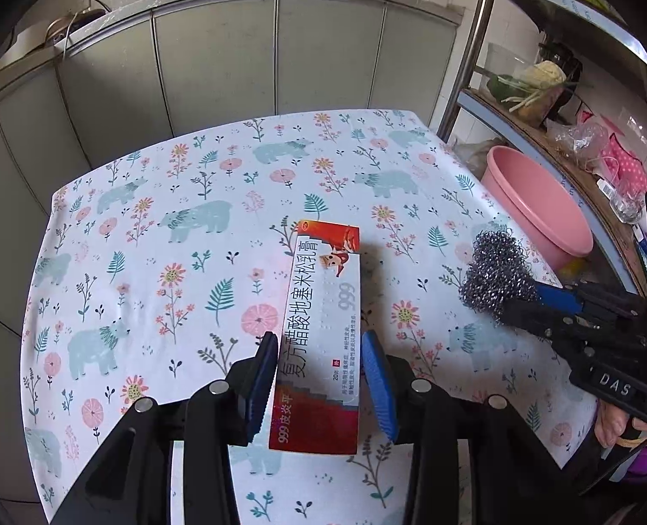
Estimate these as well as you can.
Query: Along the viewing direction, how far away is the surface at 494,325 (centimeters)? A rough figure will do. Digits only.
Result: 16
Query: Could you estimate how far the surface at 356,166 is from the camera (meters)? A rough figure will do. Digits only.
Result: 0.25
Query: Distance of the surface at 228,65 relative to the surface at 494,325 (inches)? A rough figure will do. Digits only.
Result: 38
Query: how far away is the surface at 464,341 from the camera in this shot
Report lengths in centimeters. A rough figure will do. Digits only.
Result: 16
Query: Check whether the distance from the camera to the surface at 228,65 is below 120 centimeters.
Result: yes
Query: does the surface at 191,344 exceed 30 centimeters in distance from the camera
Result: no
